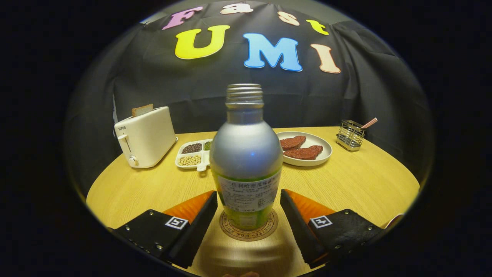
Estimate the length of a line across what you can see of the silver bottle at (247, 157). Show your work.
Actual size ~ 5.2 cm
Edges: (209, 157), (282, 157)
Size in pixels = 282 - 209 = 73 px
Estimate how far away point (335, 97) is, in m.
0.62
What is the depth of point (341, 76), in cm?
55.8
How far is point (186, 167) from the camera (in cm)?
27.4
